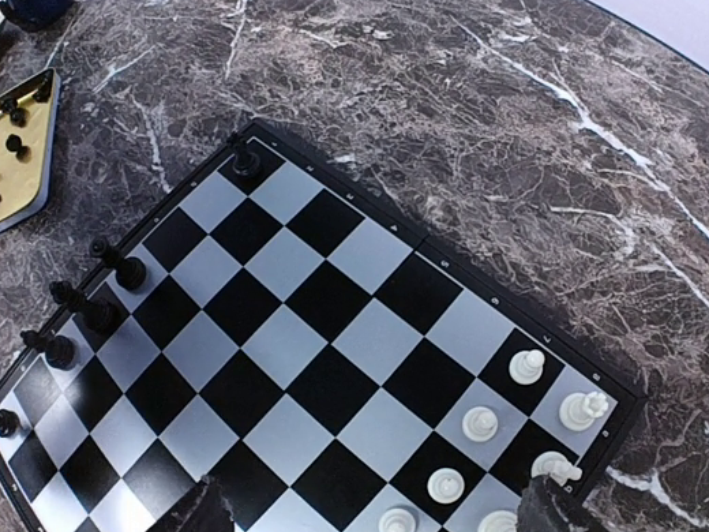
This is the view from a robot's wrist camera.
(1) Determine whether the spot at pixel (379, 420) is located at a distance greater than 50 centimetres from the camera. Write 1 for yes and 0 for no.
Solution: 0
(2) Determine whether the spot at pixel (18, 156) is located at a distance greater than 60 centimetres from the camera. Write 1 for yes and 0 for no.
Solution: 0
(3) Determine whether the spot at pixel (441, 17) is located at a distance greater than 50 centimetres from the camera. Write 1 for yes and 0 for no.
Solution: 0
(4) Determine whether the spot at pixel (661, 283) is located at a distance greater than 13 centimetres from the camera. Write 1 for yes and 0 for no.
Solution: 1
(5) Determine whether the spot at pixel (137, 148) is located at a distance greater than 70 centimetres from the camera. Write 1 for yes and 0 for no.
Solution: 0
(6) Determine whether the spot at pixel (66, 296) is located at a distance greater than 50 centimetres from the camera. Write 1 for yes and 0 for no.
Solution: 0
